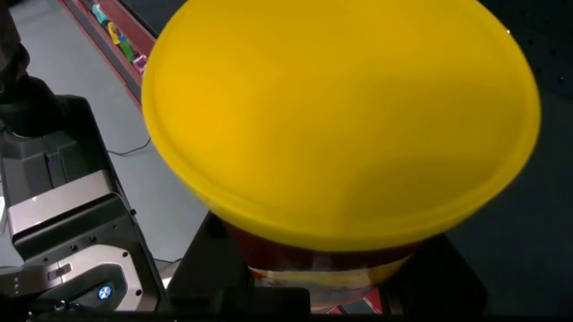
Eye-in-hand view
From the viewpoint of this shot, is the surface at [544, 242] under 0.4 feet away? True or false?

false

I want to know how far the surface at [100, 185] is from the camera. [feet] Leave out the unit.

1.5

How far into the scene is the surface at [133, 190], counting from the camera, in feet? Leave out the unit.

4.3

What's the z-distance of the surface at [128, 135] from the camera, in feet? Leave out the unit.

4.7

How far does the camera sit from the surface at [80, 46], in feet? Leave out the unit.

5.8

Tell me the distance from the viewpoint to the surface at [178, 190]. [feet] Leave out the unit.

4.2

